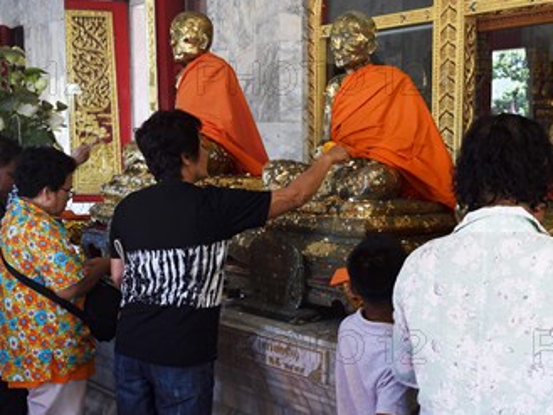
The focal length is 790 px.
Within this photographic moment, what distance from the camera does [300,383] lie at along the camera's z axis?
2.55m

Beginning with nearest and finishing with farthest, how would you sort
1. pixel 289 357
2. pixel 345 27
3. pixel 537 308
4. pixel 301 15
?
1. pixel 537 308
2. pixel 289 357
3. pixel 345 27
4. pixel 301 15

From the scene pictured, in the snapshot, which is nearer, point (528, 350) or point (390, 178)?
point (528, 350)

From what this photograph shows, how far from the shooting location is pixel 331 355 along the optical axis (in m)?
2.41

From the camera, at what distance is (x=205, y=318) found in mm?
2375

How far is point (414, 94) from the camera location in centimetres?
310

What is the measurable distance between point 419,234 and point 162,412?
3.59ft

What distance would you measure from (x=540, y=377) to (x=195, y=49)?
3.15 meters

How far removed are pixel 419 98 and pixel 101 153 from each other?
578 cm

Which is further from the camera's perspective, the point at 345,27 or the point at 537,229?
the point at 345,27

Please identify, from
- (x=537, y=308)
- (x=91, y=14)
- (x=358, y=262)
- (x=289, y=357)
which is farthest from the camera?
(x=91, y=14)

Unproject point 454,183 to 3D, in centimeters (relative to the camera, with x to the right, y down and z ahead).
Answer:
(33, -4, 146)

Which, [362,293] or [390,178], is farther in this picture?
[390,178]

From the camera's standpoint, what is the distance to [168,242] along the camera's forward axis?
2261 millimetres

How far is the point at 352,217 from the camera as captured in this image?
273 cm

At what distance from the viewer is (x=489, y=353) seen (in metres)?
1.31

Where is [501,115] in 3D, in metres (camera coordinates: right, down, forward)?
(0.41, -0.17, 1.43)

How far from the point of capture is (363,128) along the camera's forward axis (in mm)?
3039

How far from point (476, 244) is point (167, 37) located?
630 centimetres

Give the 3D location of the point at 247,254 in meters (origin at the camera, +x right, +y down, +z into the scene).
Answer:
(-0.11, 0.19, 3.11)

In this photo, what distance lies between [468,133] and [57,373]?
1931 mm

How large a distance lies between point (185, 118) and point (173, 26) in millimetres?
1906

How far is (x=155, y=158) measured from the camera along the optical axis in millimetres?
2336
